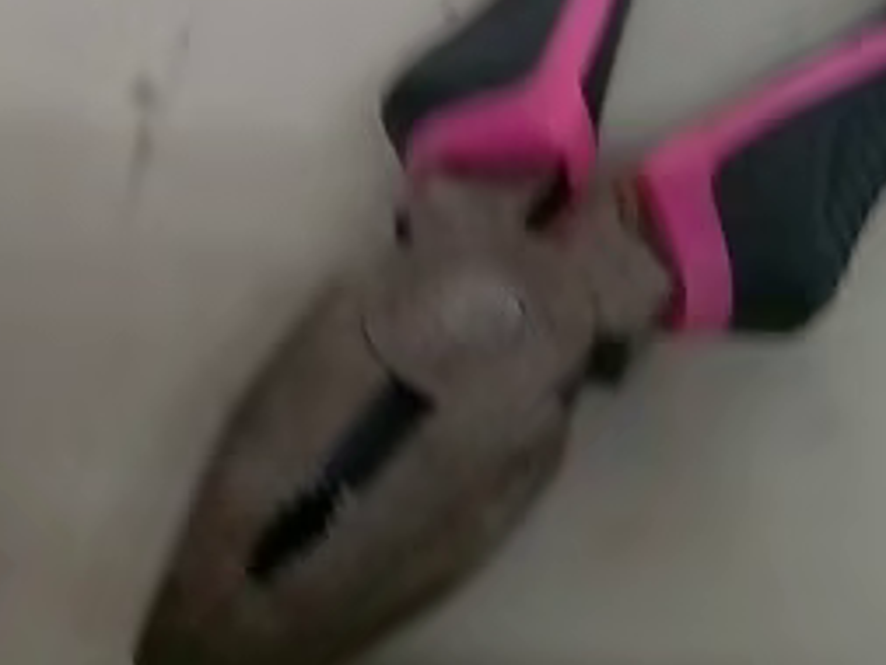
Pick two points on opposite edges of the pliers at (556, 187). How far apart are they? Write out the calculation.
Actual size ~ 4.2 cm
Opposite edges: (410, 63), (724, 331)
Apparent size = sqrt((724 - 410)**2 + (331 - 63)**2) = 413 px
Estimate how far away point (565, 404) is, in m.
0.13
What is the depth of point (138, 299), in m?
0.14
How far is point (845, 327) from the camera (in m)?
0.14
